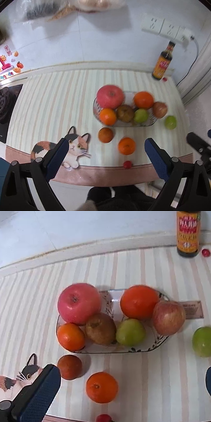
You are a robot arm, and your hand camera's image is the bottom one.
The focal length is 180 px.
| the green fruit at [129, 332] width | 6 cm |
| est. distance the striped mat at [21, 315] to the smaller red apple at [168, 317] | 44 cm |
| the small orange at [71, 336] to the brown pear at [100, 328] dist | 6 cm |
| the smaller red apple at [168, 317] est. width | 6 cm |
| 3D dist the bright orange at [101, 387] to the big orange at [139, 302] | 18 cm |
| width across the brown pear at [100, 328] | 7 cm |
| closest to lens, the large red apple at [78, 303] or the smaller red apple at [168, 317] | the smaller red apple |
